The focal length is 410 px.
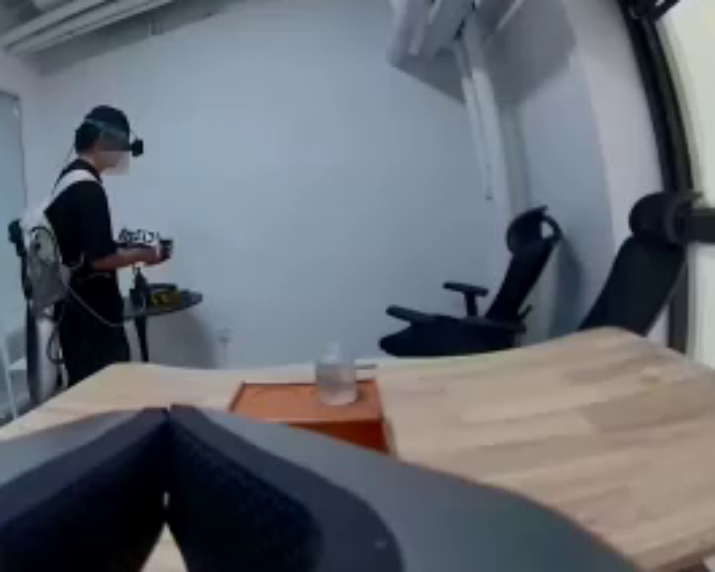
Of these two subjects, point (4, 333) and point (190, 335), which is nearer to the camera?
point (4, 333)

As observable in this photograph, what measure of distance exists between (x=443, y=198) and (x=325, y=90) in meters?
0.970

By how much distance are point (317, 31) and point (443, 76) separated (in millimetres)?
839

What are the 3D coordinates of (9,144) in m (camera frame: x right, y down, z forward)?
(-2.342, -0.955, 1.985)

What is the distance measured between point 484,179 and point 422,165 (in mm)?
440

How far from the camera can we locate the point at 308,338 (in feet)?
8.844

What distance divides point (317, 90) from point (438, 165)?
86.8cm

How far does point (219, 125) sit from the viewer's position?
7.984 feet

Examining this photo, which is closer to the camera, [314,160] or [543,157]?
[543,157]

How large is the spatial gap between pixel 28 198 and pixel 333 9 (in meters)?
2.585

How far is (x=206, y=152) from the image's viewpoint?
245.8 cm

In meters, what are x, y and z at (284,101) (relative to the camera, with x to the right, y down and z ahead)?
(-0.395, -1.161, 2.427)

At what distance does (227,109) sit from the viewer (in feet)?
7.934

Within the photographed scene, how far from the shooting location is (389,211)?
8.418ft

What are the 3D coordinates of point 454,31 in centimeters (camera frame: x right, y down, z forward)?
(60.0, -126.9, 202.1)

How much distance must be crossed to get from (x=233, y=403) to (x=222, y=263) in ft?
6.726

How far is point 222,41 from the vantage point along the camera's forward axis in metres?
2.334

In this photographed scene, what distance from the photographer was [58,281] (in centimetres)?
119.1

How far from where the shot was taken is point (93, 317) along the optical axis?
1.290 meters

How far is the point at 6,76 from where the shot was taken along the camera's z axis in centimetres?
187.9

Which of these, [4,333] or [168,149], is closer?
[4,333]
